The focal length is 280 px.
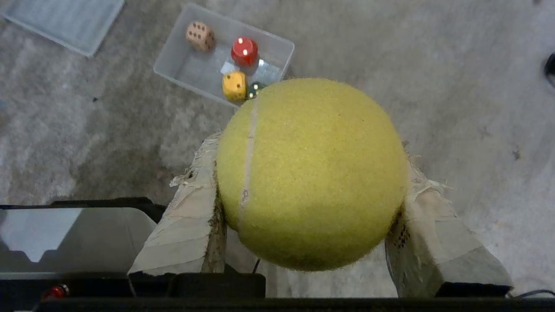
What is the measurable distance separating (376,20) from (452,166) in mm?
388

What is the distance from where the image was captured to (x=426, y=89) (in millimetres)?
645

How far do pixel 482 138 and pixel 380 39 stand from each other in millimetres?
329

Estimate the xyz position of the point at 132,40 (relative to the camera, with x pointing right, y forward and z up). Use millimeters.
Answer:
(-364, 691, 293)

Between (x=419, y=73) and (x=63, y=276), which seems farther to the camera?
(x=419, y=73)

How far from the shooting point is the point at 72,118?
0.674 m

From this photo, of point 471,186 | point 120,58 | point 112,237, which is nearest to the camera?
point 112,237

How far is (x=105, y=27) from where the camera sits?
695 millimetres

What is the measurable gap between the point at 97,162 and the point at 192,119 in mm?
250

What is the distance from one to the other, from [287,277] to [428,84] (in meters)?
0.548

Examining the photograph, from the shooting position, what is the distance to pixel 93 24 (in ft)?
2.290

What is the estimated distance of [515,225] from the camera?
0.610 meters

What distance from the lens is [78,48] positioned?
2.273 feet

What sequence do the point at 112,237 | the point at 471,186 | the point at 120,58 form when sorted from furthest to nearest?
the point at 120,58 → the point at 471,186 → the point at 112,237

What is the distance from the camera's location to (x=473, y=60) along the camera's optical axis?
65.0 centimetres

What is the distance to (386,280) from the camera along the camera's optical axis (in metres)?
0.600

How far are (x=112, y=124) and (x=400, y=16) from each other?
74.5 cm

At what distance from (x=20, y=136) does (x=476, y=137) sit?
3.561 ft

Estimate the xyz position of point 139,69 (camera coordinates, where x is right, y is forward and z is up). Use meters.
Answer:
(-0.339, 0.681, 0.215)

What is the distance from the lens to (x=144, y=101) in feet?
2.201

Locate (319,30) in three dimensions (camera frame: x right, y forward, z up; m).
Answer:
(0.102, 0.673, 0.309)

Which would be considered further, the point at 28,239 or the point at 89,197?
the point at 89,197

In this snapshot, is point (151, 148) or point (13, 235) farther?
point (151, 148)
